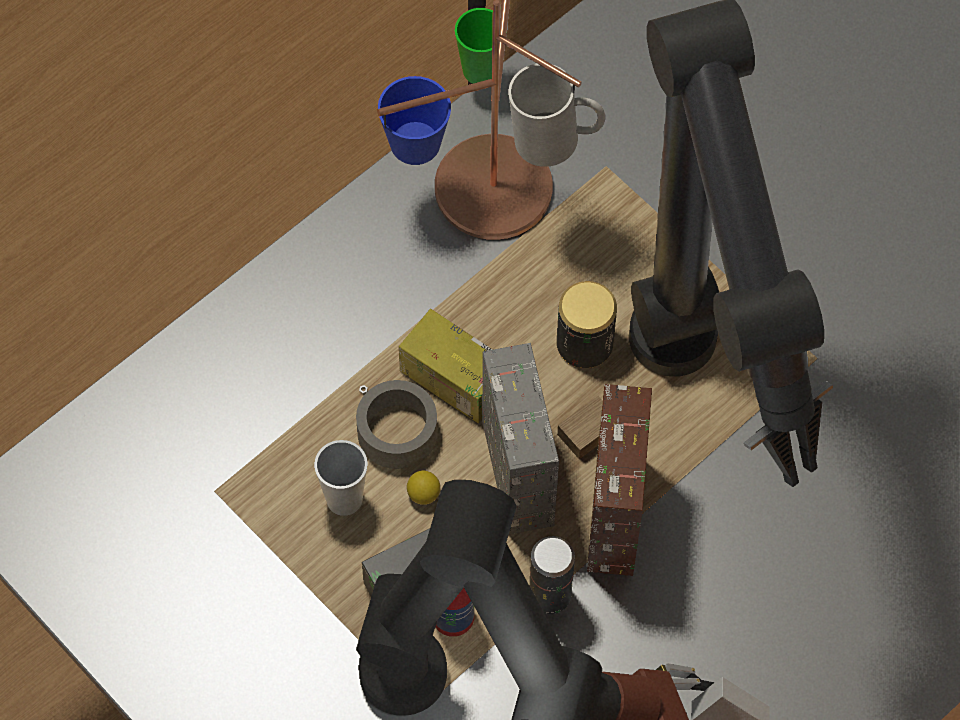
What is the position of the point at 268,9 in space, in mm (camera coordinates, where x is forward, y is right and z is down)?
(4748, -360, -596)

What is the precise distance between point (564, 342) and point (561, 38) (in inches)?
19.53

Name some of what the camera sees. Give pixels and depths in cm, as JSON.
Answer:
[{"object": "box", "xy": [445, 362], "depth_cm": 353.8}, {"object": "ball", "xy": [423, 487], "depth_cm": 349.8}]

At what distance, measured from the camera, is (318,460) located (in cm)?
344.5

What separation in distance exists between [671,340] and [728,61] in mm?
584

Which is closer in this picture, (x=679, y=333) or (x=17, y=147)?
(x=679, y=333)

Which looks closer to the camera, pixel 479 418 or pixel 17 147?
pixel 479 418

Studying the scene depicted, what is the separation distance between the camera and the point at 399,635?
126.52 inches

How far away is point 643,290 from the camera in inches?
138.32

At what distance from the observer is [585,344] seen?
3550 mm

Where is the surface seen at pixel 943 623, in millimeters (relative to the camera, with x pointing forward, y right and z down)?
(3467, 576, 327)

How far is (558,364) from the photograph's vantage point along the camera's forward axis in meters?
3.619

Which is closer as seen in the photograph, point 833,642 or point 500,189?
point 833,642

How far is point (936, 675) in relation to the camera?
3.438 m

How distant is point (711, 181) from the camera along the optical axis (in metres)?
3.020

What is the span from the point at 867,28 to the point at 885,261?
0.363 m

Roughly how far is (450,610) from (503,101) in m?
0.781

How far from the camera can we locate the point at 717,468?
3.558m
